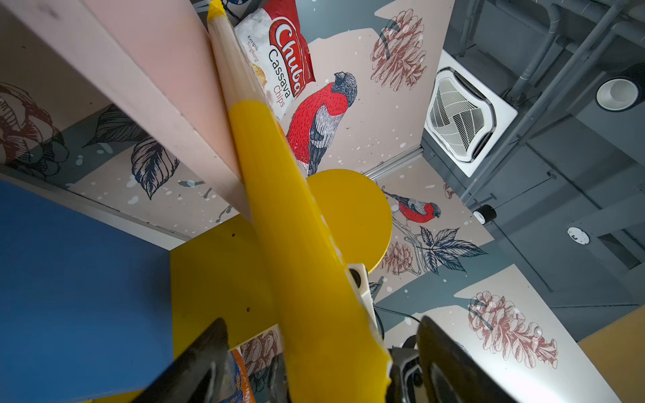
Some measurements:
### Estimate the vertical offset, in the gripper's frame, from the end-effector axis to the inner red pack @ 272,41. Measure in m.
0.133m up

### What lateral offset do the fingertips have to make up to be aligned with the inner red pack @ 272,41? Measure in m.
0.073m left

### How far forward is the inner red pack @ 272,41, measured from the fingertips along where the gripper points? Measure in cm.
36.8cm

